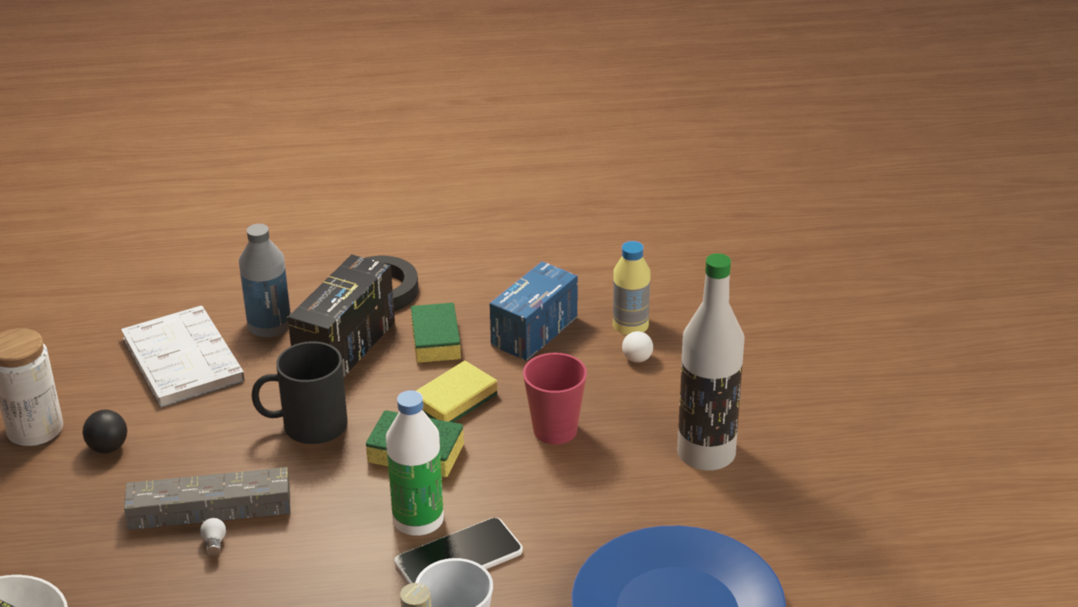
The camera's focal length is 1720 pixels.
**Please report the distance between the lens and the jar at (28, 389). Answer in a sentence.**
The photo places the jar at (28, 389) at a depth of 2.20 m.

**Is the camera more than 4.8 m away from the box at (347, 310)? (Y/N)**
N.

**Check whether the distance from the camera to the spot at (493, 307) exceeds 5.2 m. (Y/N)**
N.

